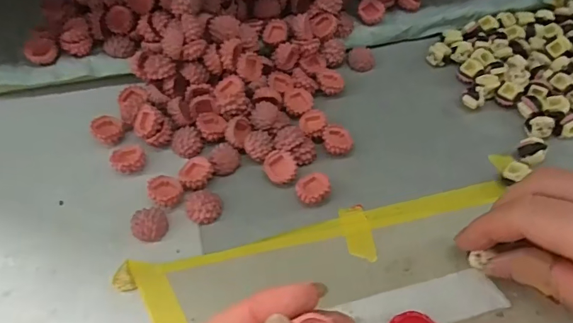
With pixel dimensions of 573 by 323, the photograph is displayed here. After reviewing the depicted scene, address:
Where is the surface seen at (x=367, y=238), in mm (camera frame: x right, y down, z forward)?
(46, 44, 253)

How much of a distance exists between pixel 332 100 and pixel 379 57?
0.058 m

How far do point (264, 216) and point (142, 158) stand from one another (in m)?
0.081

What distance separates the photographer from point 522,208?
206 millimetres

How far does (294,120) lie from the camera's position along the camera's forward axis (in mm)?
297

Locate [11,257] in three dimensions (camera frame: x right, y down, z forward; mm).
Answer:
(-149, 52, 242)

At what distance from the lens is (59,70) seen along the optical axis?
0.301 metres

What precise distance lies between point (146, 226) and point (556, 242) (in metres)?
0.200

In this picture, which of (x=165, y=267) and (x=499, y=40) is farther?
(x=499, y=40)

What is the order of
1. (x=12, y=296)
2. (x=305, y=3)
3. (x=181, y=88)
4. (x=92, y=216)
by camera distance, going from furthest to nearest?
(x=305, y=3) → (x=181, y=88) → (x=92, y=216) → (x=12, y=296)

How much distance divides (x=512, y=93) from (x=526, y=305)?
0.479 feet

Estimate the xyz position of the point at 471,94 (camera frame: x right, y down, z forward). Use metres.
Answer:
(0.127, -0.046, 0.307)

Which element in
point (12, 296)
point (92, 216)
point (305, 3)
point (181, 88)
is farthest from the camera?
point (305, 3)

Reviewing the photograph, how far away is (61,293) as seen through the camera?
0.232 meters

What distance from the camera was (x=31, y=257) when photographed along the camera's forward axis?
0.243 meters

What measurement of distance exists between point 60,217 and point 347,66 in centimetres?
21.9

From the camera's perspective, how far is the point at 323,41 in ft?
1.064

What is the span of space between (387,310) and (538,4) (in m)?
0.280

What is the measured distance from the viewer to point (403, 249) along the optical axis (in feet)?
0.820

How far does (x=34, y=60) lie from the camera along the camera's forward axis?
298 millimetres

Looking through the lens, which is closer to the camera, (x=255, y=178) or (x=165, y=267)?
(x=165, y=267)

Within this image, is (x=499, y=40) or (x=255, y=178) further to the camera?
(x=499, y=40)

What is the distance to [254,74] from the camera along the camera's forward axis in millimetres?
302
